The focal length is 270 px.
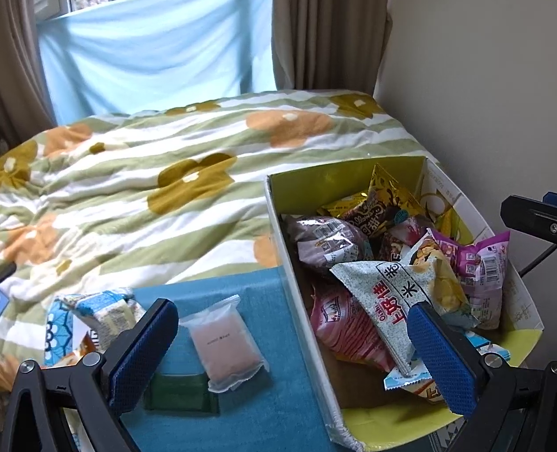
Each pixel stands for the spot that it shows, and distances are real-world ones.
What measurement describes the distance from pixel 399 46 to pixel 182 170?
3.499 feet

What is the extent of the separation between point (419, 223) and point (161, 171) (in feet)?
2.350

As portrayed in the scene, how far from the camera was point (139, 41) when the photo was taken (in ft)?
3.073

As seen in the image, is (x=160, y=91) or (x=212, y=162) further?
(x=160, y=91)

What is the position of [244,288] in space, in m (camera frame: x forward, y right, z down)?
(0.363, -0.046, 0.085)

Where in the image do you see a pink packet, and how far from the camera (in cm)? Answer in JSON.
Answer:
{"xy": [226, 343], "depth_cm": 28.0}

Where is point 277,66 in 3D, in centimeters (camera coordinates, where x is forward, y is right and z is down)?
(115.1, -1.4, -76.7)

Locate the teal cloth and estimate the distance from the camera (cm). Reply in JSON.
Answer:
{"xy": [250, 431], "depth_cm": 23.9}

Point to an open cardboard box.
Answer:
[294,264]

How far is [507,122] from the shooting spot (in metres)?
0.556

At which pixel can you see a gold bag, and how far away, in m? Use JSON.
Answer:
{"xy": [387, 202], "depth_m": 0.310}

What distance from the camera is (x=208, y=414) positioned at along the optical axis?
251 millimetres

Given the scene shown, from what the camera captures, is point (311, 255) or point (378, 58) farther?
point (378, 58)

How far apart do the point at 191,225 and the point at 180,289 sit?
0.921 ft

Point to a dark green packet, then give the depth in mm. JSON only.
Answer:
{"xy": [182, 398], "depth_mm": 260}

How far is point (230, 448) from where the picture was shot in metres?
0.225

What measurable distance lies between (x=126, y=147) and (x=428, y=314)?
1010 millimetres

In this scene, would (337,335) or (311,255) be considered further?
(311,255)

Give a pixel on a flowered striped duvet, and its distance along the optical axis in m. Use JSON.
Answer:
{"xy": [140, 202], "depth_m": 0.704}

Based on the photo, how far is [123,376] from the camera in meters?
0.065

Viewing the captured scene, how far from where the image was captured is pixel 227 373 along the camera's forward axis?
26.3 cm

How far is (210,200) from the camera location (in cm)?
67.5

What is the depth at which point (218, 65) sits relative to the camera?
1.162 metres
